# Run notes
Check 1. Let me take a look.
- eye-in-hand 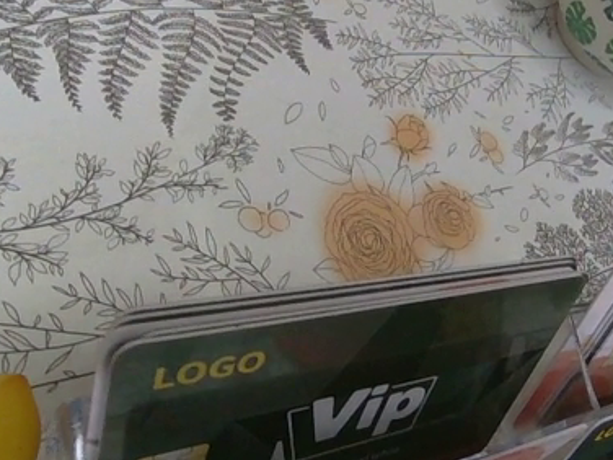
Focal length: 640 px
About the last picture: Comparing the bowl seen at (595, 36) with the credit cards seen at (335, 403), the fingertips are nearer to the credit cards.
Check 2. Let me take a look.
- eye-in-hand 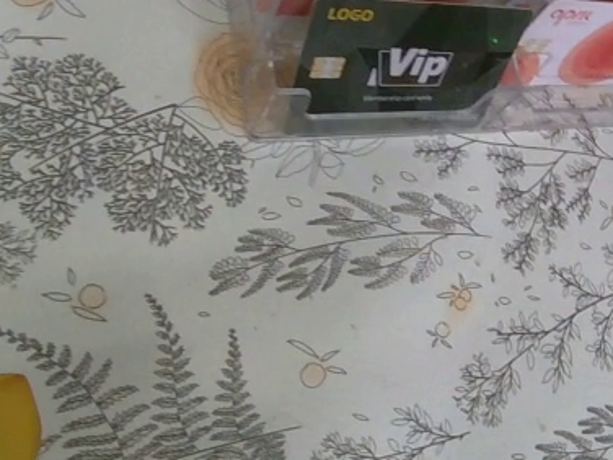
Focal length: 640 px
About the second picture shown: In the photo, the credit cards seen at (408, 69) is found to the right of the gripper.
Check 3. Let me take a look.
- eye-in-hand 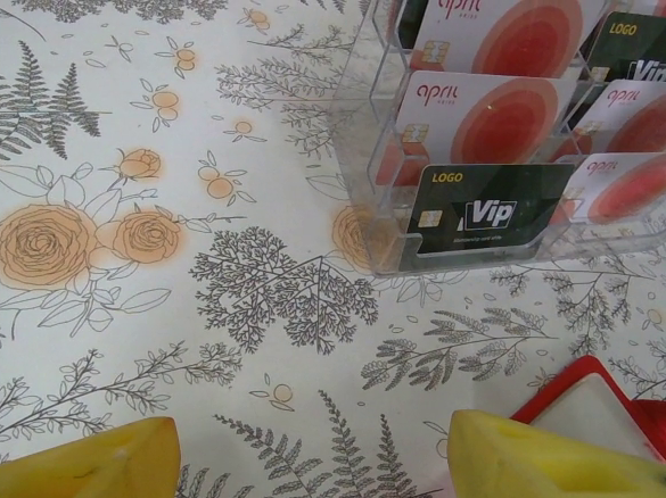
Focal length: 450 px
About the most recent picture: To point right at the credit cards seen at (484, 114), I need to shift 7.7 centimetres to the right and 5.0 centimetres up.
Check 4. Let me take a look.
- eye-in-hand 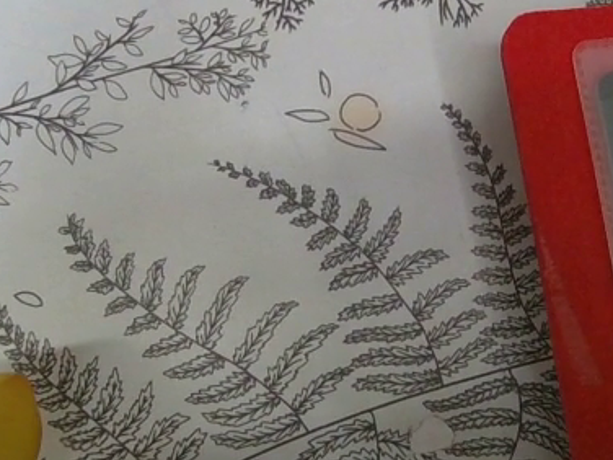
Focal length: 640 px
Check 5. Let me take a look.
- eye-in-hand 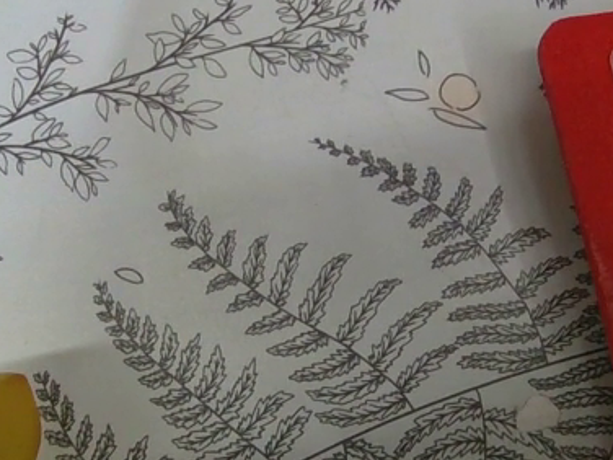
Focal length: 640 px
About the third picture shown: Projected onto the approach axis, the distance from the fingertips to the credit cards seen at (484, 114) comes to 13.8 centimetres.
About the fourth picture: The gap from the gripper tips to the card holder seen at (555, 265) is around 3.8 centimetres.
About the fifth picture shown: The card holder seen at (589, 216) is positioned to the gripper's right.
